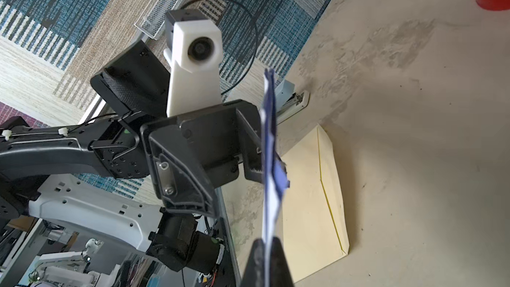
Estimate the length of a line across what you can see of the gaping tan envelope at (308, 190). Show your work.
Physical span ~ 21.7 cm
Opposite edges: (301, 140), (319, 269)
Span in pixels = sqrt((319 - 301)**2 + (269 - 140)**2) = 130 px
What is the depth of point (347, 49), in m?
0.527
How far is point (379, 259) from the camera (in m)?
0.255
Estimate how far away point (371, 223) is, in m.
0.282
